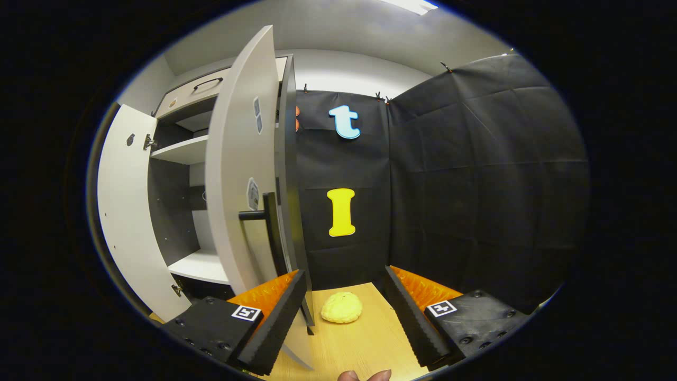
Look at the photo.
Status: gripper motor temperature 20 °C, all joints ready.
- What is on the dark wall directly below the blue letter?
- A yellow letter I
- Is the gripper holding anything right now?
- No, there is nothing between its jaws.
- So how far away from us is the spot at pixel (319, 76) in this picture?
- 41.4 inches
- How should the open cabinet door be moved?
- Pull or push it gently by its handle
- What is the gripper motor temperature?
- 20 °C
